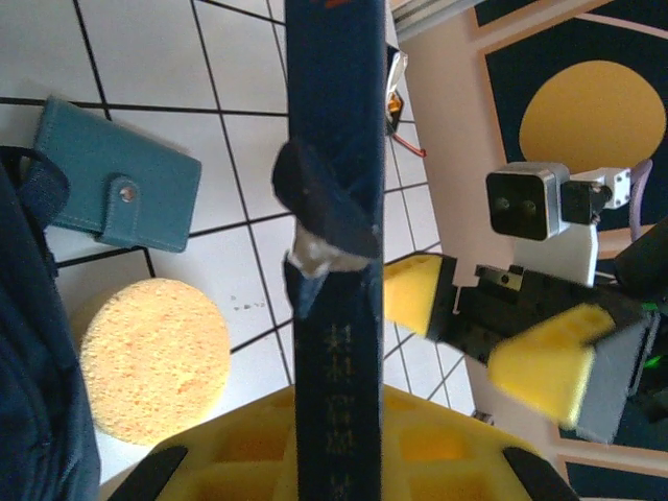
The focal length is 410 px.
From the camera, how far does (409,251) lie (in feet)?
1.973

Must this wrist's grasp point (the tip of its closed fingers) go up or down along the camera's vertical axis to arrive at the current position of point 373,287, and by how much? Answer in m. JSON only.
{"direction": "up", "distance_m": 0.030}

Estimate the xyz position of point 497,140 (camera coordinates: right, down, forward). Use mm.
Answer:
(268, -183, 667)

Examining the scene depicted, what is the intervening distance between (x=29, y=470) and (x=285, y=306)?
0.244 meters

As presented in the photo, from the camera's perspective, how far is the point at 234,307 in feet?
1.144

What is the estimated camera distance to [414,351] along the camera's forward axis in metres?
0.578

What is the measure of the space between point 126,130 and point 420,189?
469 millimetres

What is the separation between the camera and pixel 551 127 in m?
0.621

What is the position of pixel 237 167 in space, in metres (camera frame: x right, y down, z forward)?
(-0.085, -0.076, 0.370)

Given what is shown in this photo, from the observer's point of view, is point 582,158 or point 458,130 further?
point 458,130

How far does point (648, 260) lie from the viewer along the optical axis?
254 millimetres

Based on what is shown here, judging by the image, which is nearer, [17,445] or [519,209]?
[17,445]

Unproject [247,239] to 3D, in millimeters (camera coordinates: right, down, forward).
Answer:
(-75, -12, 369)

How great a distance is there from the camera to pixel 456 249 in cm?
74.1

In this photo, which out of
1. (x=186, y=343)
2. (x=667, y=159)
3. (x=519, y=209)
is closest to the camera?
(x=519, y=209)

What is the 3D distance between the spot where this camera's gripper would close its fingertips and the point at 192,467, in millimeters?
41

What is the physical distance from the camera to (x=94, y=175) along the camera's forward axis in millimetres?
256

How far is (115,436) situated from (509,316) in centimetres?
24.5

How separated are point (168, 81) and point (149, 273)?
0.504ft

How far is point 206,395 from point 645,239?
1.007ft

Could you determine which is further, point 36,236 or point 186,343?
point 186,343

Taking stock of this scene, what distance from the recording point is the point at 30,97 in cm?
25.0

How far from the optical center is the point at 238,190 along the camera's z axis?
0.367 m

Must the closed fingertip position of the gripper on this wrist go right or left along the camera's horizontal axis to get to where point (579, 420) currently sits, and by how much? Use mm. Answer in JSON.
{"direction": "right", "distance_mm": 100}

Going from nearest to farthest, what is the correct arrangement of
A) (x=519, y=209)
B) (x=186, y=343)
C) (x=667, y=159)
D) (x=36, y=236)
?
(x=36, y=236), (x=519, y=209), (x=186, y=343), (x=667, y=159)

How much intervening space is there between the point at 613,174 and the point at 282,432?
0.241 metres

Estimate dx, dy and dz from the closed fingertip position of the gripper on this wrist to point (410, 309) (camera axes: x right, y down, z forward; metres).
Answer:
(0.050, 0.003, 0.179)
